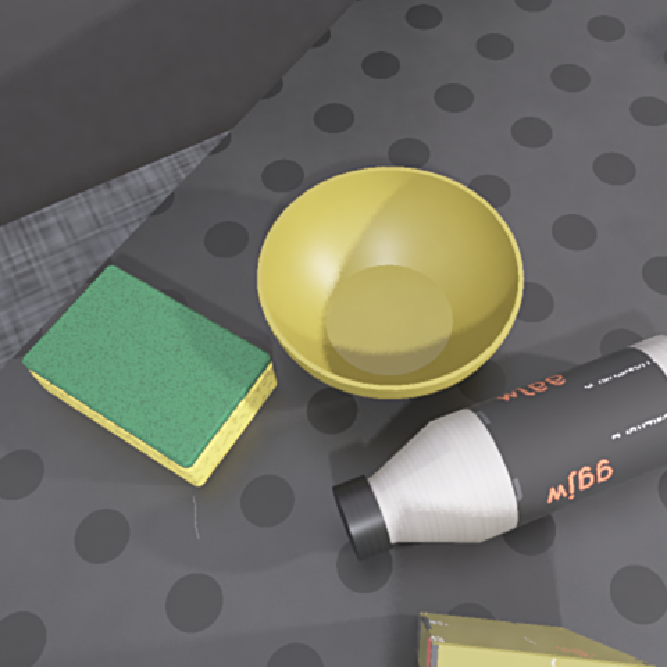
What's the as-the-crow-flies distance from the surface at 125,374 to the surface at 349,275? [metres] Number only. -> 0.115
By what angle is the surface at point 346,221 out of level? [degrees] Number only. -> 57
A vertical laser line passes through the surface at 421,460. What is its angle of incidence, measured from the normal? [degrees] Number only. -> 30
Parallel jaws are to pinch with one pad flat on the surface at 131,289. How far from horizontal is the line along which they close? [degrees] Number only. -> 90
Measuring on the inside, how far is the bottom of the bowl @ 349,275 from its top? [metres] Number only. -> 0.041
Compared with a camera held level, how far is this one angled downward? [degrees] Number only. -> 61
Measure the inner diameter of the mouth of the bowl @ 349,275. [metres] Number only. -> 0.108
